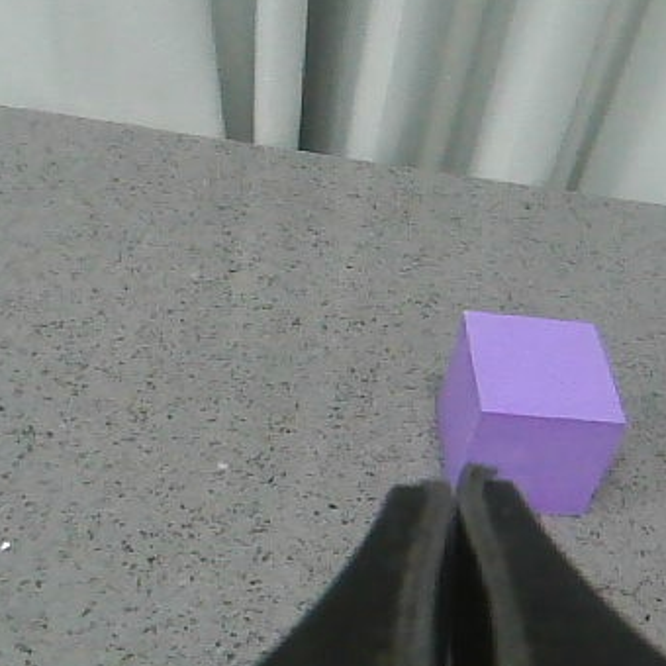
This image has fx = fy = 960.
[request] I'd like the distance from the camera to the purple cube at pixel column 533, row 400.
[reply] It's roughly 0.380 metres from the lens.
